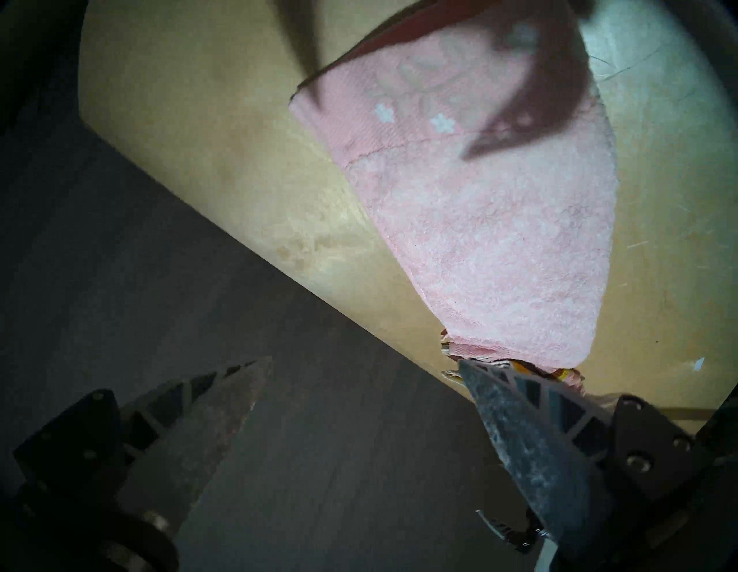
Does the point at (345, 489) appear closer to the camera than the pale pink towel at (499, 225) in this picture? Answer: no
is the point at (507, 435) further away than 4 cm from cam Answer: yes
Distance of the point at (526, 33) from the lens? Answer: approximately 9.7 cm
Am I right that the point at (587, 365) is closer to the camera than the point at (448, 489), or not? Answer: yes
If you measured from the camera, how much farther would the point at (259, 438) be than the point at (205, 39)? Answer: approximately 73.7 cm
